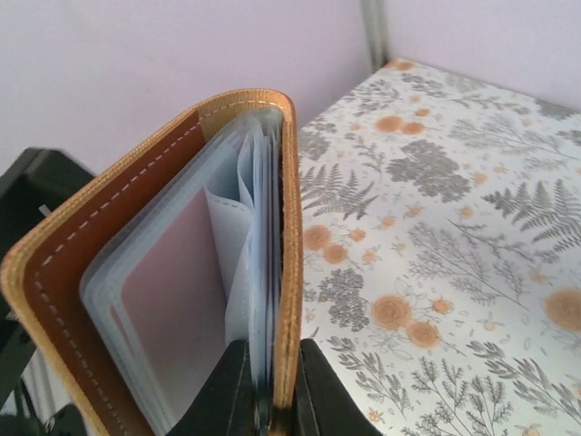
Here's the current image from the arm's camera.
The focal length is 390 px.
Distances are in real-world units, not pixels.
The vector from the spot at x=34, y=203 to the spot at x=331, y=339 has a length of 0.35 meters.
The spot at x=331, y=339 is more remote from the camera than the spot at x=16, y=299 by 0.37 meters.
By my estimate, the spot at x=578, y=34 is 0.49 meters from the camera.
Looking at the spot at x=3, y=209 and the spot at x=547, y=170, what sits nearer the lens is the spot at x=3, y=209.
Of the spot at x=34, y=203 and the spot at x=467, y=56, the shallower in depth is the spot at x=34, y=203.
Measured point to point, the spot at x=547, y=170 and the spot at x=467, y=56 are 0.24 meters apart.
